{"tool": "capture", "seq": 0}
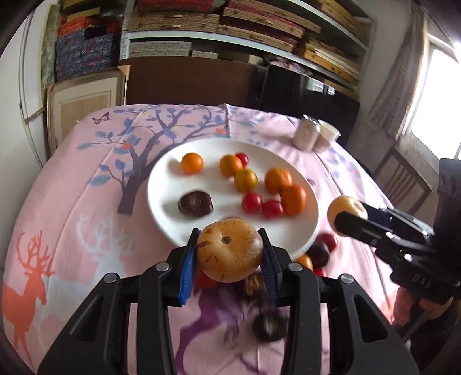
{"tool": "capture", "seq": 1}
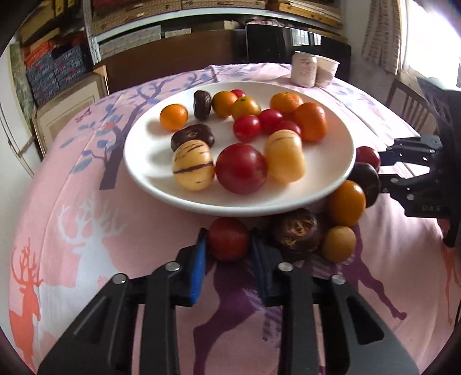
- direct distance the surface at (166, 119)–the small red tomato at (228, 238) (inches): 6.5
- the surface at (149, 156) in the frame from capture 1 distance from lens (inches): 6.7
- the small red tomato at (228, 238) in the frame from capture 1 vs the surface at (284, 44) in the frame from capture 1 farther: surface at (284, 44) in the frame from capture 1
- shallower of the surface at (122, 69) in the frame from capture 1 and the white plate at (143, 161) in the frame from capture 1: white plate at (143, 161) in the frame from capture 1
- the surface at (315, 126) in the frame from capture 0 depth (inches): 16.2
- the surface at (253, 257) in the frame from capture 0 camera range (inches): 3.8
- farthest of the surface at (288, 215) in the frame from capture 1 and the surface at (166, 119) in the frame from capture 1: surface at (166, 119) in the frame from capture 1
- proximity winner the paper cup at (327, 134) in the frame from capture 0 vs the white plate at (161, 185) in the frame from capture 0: white plate
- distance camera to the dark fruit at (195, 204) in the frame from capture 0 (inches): 8.7
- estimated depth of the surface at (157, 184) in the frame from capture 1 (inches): 5.5
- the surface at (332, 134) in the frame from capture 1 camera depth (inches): 6.9
